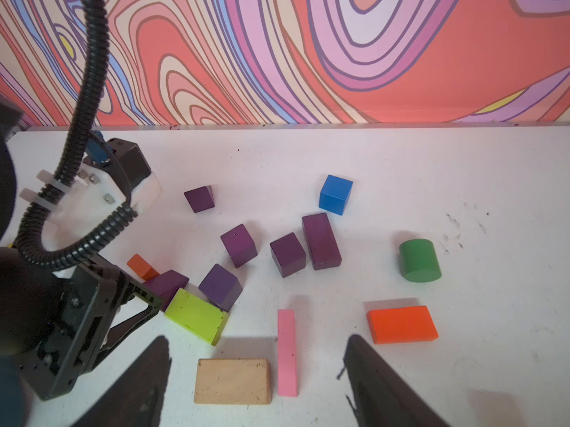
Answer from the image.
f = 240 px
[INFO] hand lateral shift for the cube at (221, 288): left 1.4 in
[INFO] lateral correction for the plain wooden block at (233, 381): left
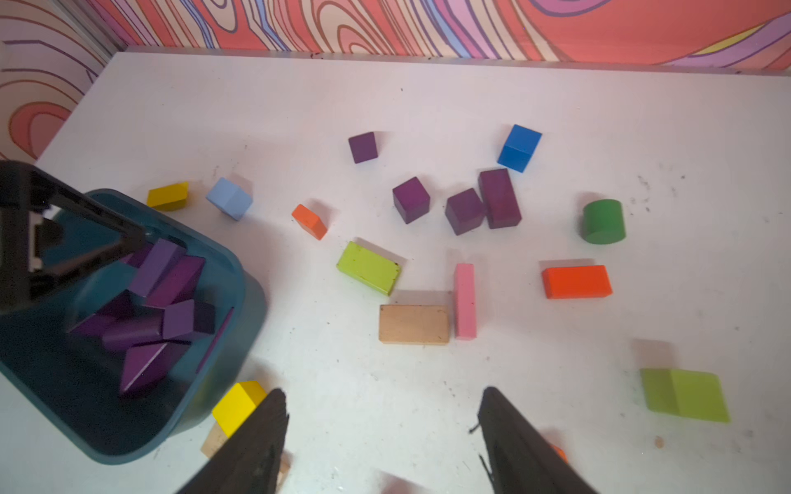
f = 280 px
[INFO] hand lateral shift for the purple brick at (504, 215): right 4.8 in
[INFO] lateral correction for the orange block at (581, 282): right
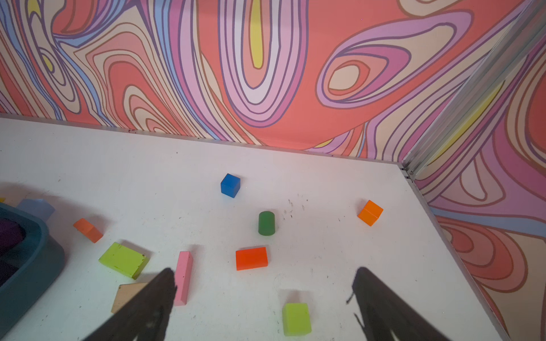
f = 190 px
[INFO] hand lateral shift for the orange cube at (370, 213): right 8.2 in
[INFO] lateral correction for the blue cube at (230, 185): left
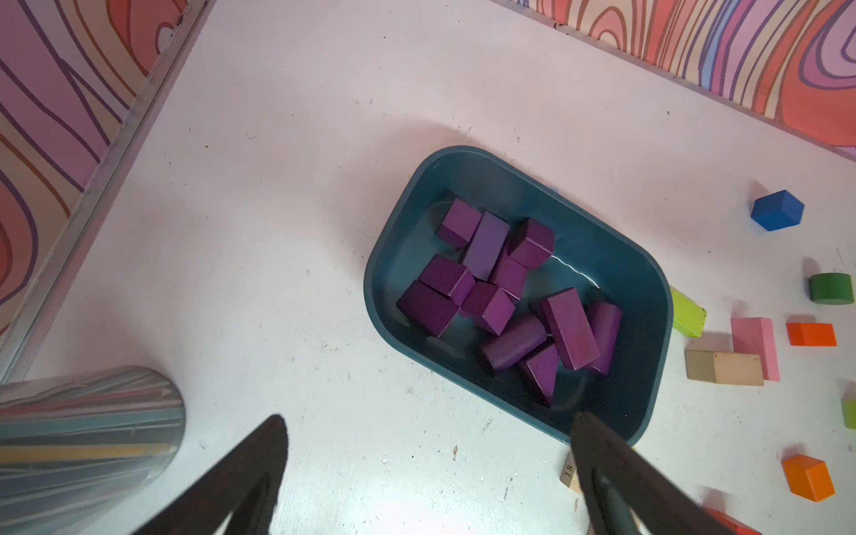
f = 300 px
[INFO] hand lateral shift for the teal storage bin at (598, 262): right 6.5 in
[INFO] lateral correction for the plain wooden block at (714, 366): right
